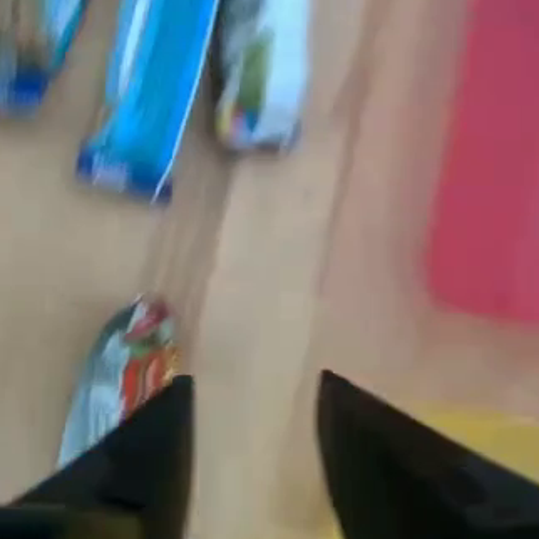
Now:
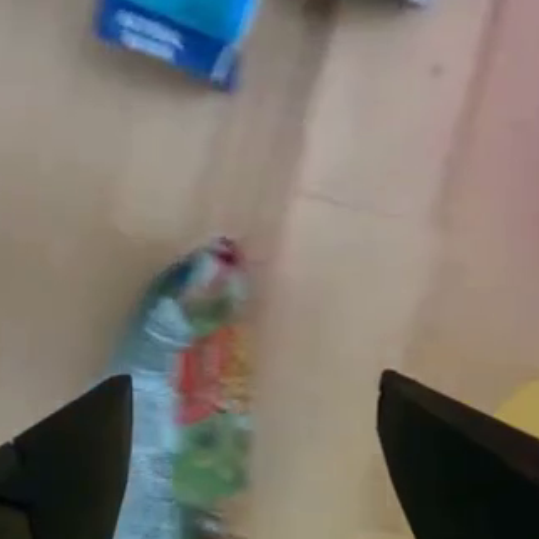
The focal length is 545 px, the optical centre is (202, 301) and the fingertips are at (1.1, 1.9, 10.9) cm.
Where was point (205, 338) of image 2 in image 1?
[142, 361]
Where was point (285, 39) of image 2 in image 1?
[202, 177]
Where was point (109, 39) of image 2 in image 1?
[83, 176]
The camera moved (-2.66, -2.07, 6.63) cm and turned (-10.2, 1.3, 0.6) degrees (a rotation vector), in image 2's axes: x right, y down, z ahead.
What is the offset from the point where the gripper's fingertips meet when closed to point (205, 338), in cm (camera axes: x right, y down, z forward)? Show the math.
In image 1: (142, 361)
Lens distortion: small
Without the rotation = (142, 361) rotated by (10.2, -1.3, -0.6) degrees = (130, 264)
Parallax in x = 130 - 205 = -75 px
Pixels from centre = 130 - 202 = -72 px
Depth = (focal length * move right - pixels from centre * move ahead) / parallax = (545 * (-2.66) - (-72) * 6.63) / (-75) = (-1449.7 - (-477.36)) / (-75) = -972.34 / (-75) = 13.0 cm
Right of the camera = (x - centre x) * depth / focal length = (205 - 202) * 13.0 / 545 = 0.1 cm
Down from the camera = (y - centre y) * depth / focal length = (338 - 301) * 13.0 / 545 = 0.9 cm
Offset = (right, down, depth) - fingertips = (0.1, 0.9, 13.0) - (1.1, 1.9, 10.9) = (-1.0, -1.0, 2.1) cm
Between the fingers? no
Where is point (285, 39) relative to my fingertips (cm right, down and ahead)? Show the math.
In image 1: (202, 177)
Lens distortion: small
Without the rotation = (202, 177) rotated by (10.2, -1.3, -0.6) degrees = (187, 69)
Parallax in x = 187 - 285 = -98 px
Pixels from centre = 187 - 202 = -15 px
Depth = (focal length * move right - pixels from centre * move ahead) / parallax = (545 * (-2.66) - (-15) * 6.63) / (-98) = (-1449.7 - (-99.45)) / (-98) = -1350.25 / (-98) = 13.8 cm
Right of the camera = (x - centre x) * depth / focal length = (285 - 202) * 13.8 / 545 = 2.1 cm
Down from the camera = (y - centre y) * depth / focal length = (39 - 301) * 13.8 / 545 = -6.6 cm
Offset = (right, down, depth) - fingertips = (2.1, -6.6, 13.8) - (1.1, 1.9, 10.9) = (1.0, -8.5, 2.9) cm
Between the fingers? no
